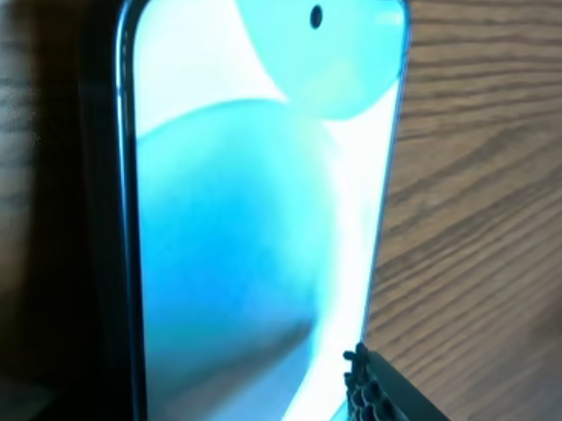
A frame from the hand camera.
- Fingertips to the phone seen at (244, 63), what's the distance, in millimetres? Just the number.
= 59
